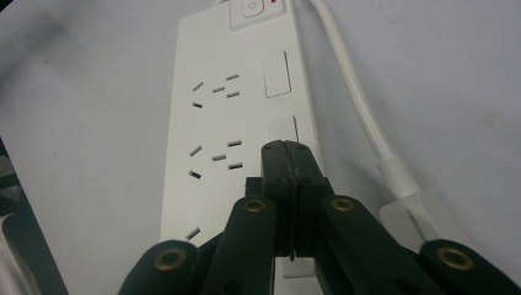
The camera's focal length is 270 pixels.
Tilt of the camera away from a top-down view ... 29 deg
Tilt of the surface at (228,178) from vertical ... 89 deg
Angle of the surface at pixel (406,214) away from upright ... 61 deg
